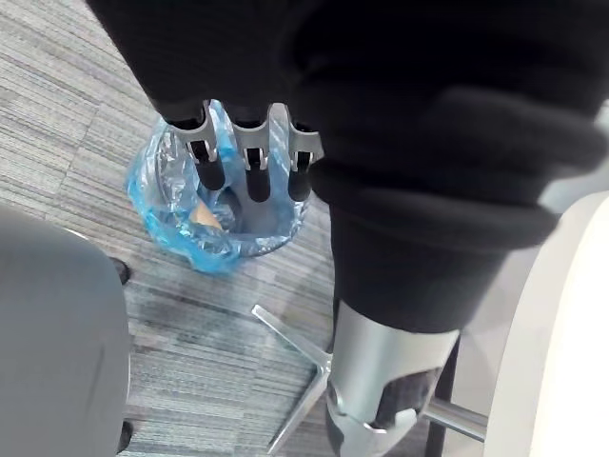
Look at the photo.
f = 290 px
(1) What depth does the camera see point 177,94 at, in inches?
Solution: 3.3
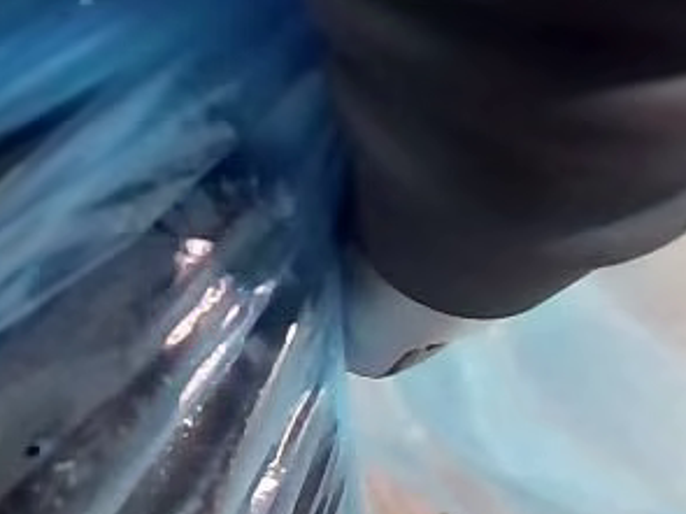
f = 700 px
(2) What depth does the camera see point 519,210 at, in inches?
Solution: 2.7
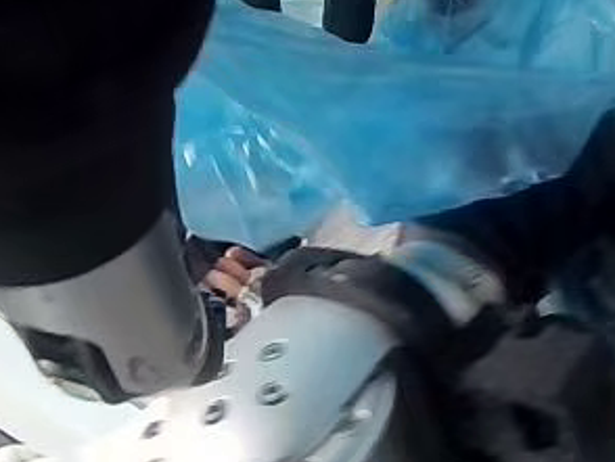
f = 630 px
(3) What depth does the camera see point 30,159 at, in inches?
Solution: 2.5
